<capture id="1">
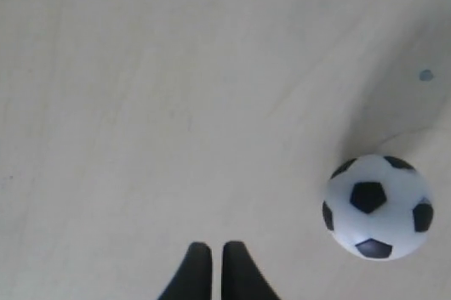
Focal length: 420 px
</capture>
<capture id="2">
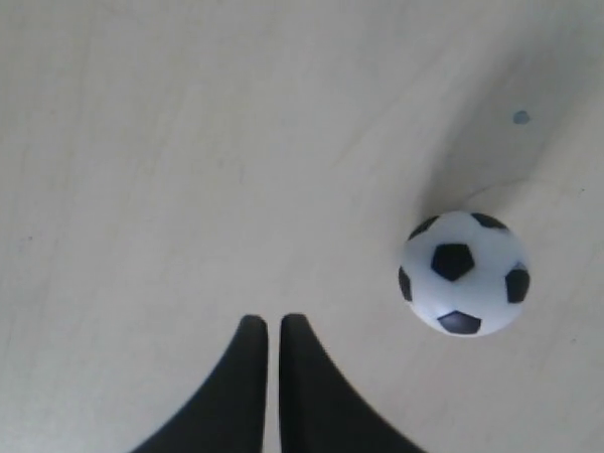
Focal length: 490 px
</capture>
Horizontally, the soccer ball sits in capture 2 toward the right.
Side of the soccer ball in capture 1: right.
